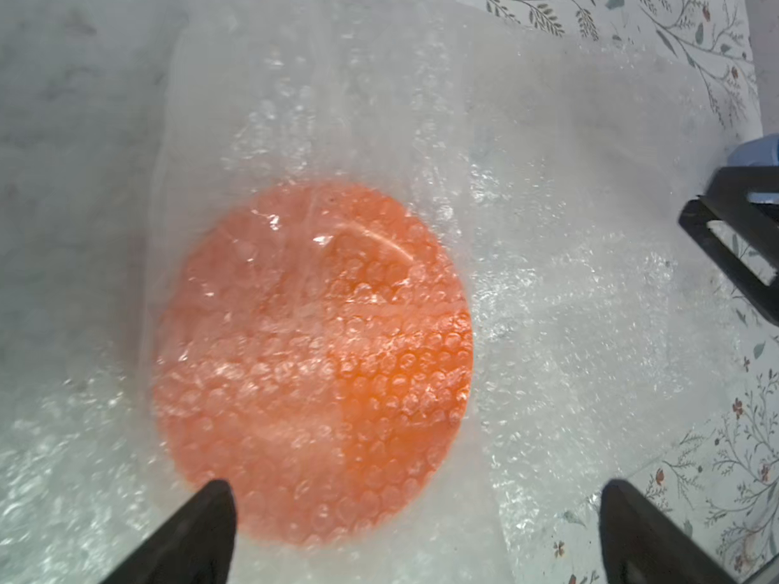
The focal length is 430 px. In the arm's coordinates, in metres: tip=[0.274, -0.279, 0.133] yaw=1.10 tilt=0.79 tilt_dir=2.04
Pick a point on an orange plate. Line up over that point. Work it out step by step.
Orange plate: at (312, 365)
Where the gripper would land: (299, 416)
Offset right in the image ≈ 0.005 m
Offset up in the image ≈ 0.022 m
Image right, in the arm's axes = (cos(yaw), sin(yaw)) = (cos(1.10), sin(1.10)) = (0.454, 0.891)
Image up, in the arm's axes = (-sin(yaw), cos(yaw)) = (-0.891, 0.454)
Move = offset right · image right + offset up · image up = 0.005 · (0.454, 0.891) + 0.022 · (-0.891, 0.454) = (-0.017, 0.014) m
New position = tip + move = (0.274, -0.279) + (-0.017, 0.014) = (0.257, -0.265) m
Length of the move = √((-0.017)² + 0.014²) = 0.022 m
Lined up to begin with (within 0.02 m)? 0.022 ≥ 0.02, so no
